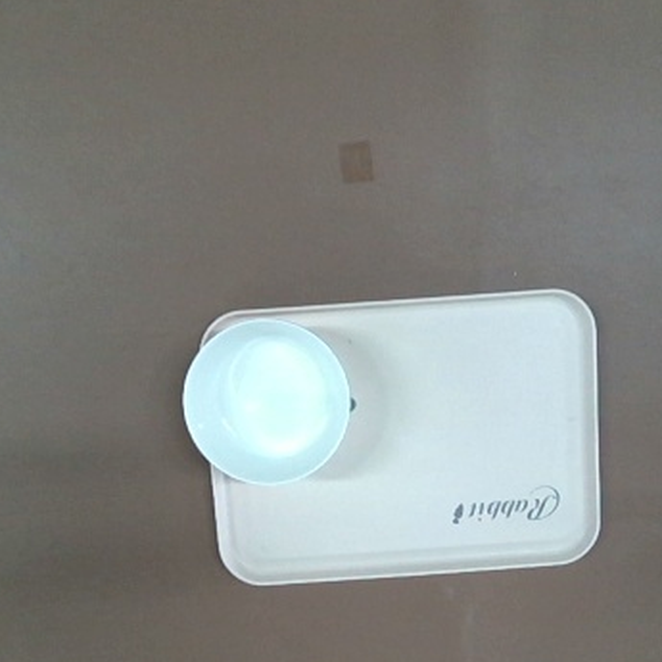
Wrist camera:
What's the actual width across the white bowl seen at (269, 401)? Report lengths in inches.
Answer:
4.8 in
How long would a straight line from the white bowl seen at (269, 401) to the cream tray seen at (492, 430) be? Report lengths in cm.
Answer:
17.7 cm
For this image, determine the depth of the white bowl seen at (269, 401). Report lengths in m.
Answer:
0.571 m
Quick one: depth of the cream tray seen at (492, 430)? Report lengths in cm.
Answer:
59.2 cm
